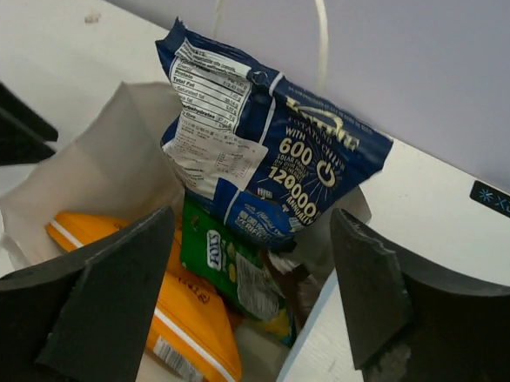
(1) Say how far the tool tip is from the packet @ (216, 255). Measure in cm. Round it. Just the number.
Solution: 14
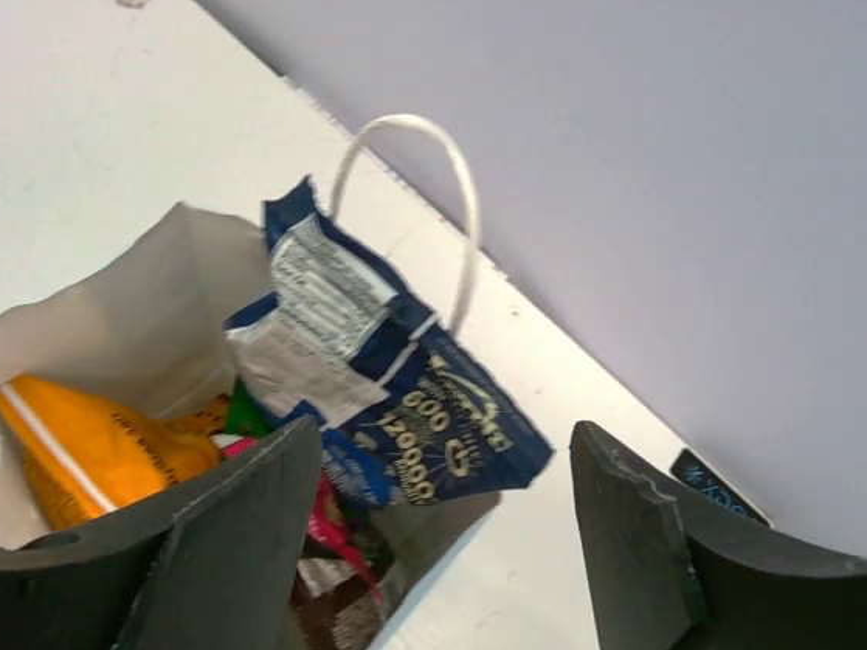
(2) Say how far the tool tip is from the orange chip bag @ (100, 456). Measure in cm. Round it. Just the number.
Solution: 19
